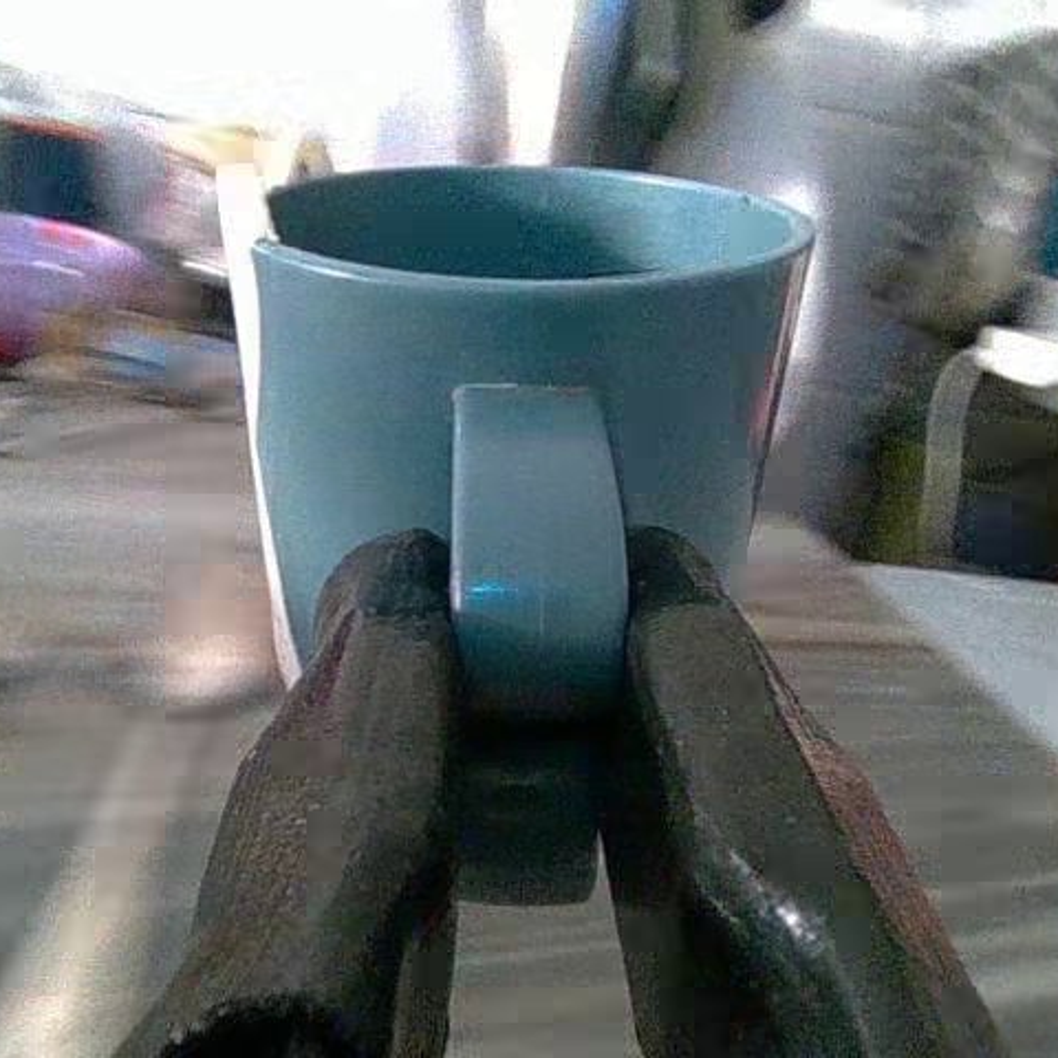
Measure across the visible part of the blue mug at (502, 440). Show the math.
Real size ~ 7.0 cm
Endpoints: (253, 437), (765, 445)
Size in pixels = sqrt((765 - 253)**2 + (445 - 437)**2) = 512 px
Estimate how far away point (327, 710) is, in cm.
6.5
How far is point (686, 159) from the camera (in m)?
0.51
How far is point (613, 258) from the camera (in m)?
0.16
